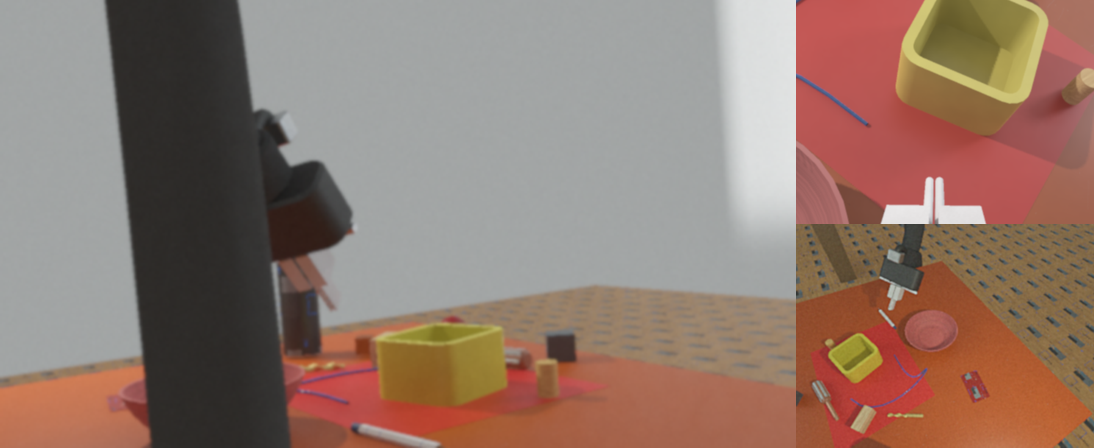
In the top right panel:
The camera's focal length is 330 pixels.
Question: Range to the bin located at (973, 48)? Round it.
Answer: 33 cm.

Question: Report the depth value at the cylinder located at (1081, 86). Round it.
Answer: 30 cm.

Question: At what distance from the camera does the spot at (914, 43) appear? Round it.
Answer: 25 cm.

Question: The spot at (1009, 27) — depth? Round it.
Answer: 31 cm.

